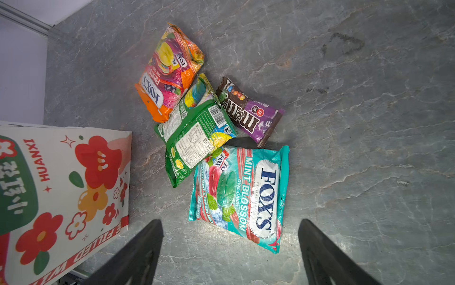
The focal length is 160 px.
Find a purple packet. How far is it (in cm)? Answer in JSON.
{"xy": [248, 111], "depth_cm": 23.9}
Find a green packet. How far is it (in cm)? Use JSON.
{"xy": [197, 138], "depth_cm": 24.9}
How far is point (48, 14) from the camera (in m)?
0.546
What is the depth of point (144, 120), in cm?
35.8
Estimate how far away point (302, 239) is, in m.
0.087
